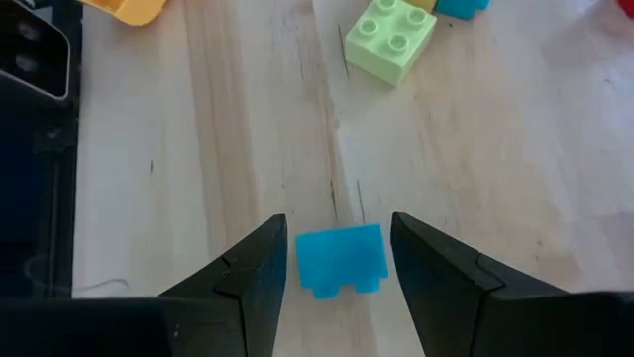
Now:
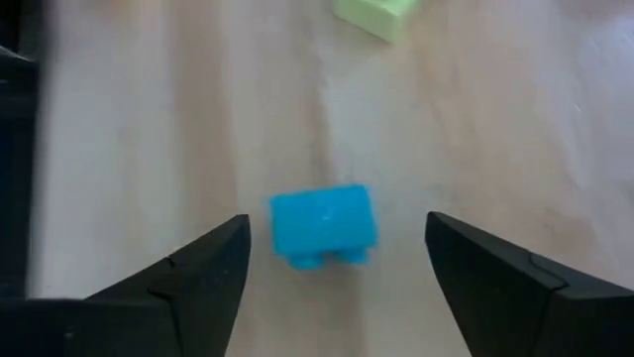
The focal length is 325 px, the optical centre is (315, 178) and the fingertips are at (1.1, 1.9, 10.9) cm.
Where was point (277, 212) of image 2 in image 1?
[300, 249]
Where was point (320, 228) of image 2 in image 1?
[340, 263]
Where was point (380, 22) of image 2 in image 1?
[388, 71]
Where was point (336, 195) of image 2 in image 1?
[352, 234]
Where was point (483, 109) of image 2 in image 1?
[480, 150]
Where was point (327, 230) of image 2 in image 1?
[346, 265]
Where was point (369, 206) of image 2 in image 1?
[383, 245]
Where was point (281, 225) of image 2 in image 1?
[304, 261]
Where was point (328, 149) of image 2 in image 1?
[342, 188]
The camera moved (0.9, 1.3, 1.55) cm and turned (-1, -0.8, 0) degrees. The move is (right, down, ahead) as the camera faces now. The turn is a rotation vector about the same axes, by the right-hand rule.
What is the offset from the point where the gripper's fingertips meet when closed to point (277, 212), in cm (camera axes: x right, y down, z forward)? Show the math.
In image 1: (300, 249)
Lens distortion: small
Corrected for the turn = (300, 249) rotated by (1, 0.8, 0) degrees = (305, 243)
Shift in y = 243 − 212 = 31 px
Pixels from centre = 243 − 178 = 65 px
Depth = (focal length × move down − pixels from centre × move ahead) ÷ shift = (325 × 1.3 − 65 × 1.55) ÷ 31 = (422.5 − 100.75) ÷ 31 = 321.75 ÷ 31 = 10.4 cm
Right of the camera = (x − centre x) × depth ÷ focal length = (277 − 315) × 10.4 ÷ 325 = -1.2 cm
Down from the camera = (y − centre y) × depth ÷ focal length = (212 − 178) × 10.4 ÷ 325 = 1.1 cm
Offset = (right, down, depth) − fingertips = (-1.2, 1.1, 10.4) − (1.1, 1.9, 10.9) = (-2.3, -0.8, -0.5) cm
Would the fingertips close on that exact spot? maybe
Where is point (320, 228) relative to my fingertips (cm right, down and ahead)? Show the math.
In image 1: (340, 263)
Lens distortion: small
Corrected for the turn = (340, 263) rotated by (1, 0.8, 0) degrees = (344, 257)
Shift in y = 257 − 228 = 29 px
Pixels from centre = 257 − 178 = 79 px
Depth = (focal length × move down − pixels from centre × move ahead) ÷ shift = (325 × 1.3 − 79 × 1.55) ÷ 29 = (422.5 − 122.45) ÷ 29 = 300.05 ÷ 29 = 10.3 cm
Right of the camera = (x − centre x) × depth ÷ focal length = (320 − 315) × 10.3 ÷ 325 = 0.2 cm
Down from the camera = (y − centre y) × depth ÷ focal length = (228 − 178) × 10.3 ÷ 325 = 1.6 cm
Offset = (right, down, depth) − fingertips = (0.2, 1.6, 10.3) − (1.1, 1.9, 10.9) = (-0.9, -0.3, -0.6) cm
Would the fingertips close on that exact spot? yes
